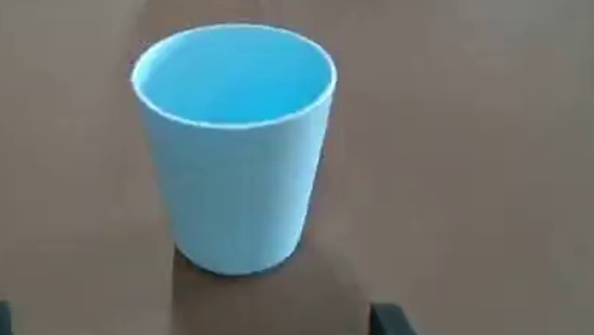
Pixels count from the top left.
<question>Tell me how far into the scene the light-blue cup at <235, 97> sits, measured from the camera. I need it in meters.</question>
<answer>0.263 m</answer>
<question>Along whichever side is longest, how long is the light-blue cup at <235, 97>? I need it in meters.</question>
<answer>0.101 m</answer>
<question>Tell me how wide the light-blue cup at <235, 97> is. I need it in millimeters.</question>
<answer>65 mm</answer>
